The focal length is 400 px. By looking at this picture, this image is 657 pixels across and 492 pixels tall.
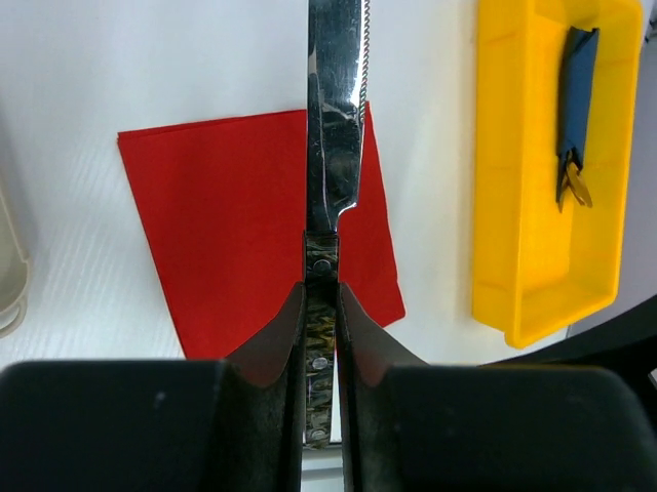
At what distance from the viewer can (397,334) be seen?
393 millimetres

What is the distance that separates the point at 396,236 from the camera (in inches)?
14.82

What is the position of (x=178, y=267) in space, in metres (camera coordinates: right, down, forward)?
(-0.100, 0.012, 0.265)

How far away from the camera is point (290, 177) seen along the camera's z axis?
30.4cm

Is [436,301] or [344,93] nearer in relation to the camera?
[344,93]

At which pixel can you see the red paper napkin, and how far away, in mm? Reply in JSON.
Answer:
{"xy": [226, 226], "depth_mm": 281}

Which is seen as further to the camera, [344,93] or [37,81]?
[37,81]

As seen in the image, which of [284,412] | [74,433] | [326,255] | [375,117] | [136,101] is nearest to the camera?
[74,433]

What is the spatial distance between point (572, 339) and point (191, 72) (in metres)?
0.264

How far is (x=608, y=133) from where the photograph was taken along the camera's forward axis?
51.2cm

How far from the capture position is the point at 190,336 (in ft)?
0.903

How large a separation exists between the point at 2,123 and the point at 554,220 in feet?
1.888

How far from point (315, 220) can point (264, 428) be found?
87mm

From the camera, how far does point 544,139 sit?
1.636 ft

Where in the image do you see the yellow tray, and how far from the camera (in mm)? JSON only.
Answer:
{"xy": [503, 205], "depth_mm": 399}

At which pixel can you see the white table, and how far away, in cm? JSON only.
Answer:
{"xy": [205, 62], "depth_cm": 26.0}

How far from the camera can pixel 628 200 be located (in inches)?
26.45

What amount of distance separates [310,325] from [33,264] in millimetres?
174

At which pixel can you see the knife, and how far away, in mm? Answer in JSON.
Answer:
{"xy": [334, 123], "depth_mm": 119}

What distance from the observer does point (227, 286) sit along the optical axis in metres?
0.287

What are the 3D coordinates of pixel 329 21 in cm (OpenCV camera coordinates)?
(0.0, -6.1, 10.7)
